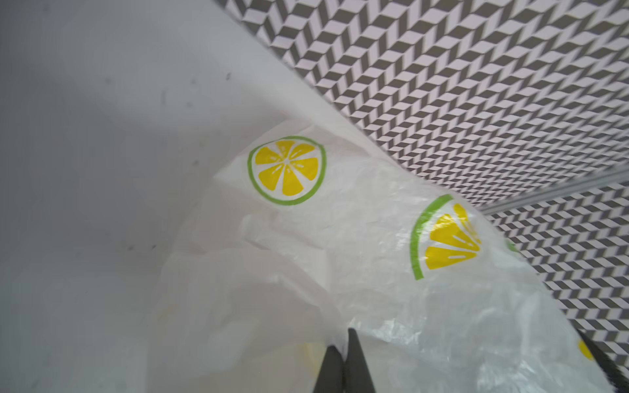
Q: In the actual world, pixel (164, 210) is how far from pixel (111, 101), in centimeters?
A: Around 10.9 cm.
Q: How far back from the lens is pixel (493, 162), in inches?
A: Roughly 24.5 in.
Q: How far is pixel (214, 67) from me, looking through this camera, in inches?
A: Roughly 11.7 in.
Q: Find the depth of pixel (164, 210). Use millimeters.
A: 215 mm.
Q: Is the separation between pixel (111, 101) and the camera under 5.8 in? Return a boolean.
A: False
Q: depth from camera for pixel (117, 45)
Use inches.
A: I'd estimate 8.9 in.
